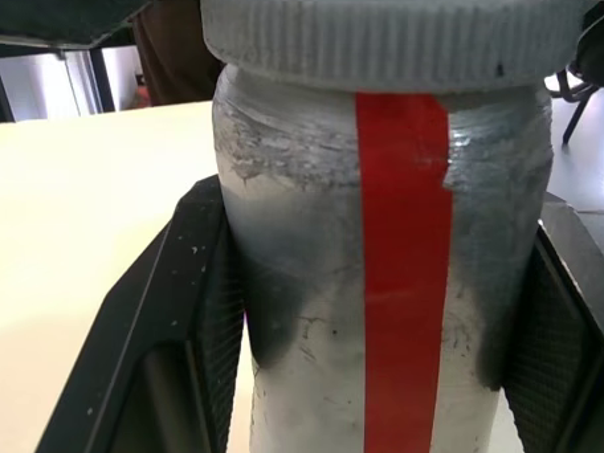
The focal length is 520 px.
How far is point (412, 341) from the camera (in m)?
0.066
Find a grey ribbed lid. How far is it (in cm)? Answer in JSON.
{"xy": [306, 0], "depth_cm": 5.4}
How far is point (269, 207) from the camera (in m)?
0.063
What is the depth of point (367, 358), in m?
0.067
